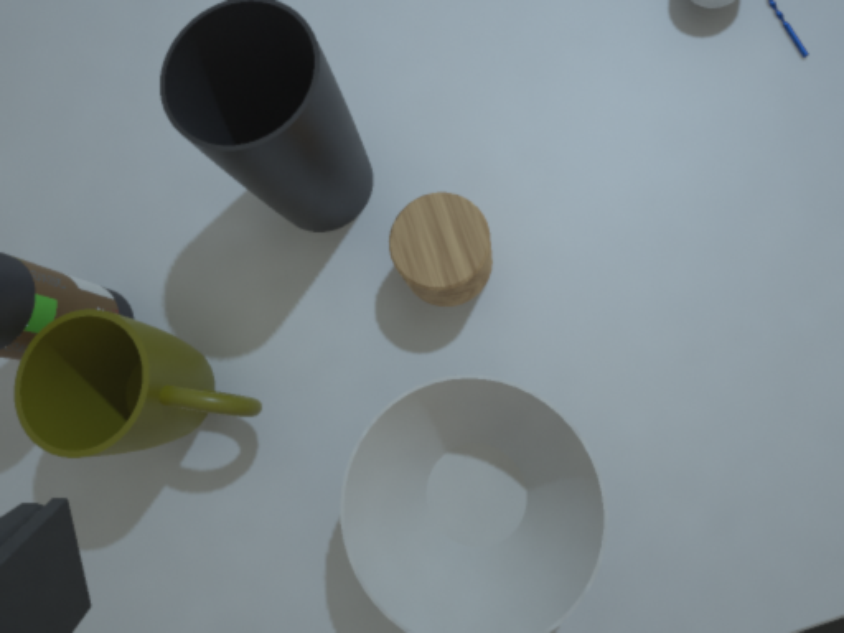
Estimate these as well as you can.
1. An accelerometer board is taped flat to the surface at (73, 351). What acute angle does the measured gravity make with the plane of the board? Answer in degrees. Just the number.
2
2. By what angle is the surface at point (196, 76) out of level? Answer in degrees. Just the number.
89
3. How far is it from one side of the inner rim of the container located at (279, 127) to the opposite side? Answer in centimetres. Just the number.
6.9
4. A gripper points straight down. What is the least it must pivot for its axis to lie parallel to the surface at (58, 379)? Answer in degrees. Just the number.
2
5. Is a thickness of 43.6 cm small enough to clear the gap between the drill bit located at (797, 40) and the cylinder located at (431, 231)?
no
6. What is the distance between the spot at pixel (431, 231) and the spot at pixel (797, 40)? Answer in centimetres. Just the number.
24.4
